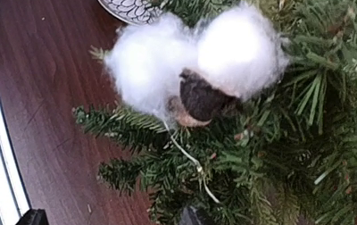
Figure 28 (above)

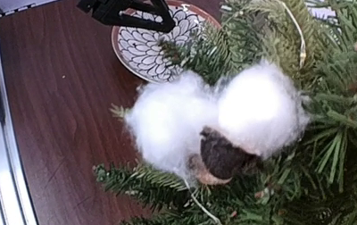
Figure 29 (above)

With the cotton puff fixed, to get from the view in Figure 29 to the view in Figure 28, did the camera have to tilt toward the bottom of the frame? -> yes
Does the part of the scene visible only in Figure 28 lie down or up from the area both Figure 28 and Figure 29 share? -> down
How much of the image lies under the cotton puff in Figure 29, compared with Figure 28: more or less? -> less
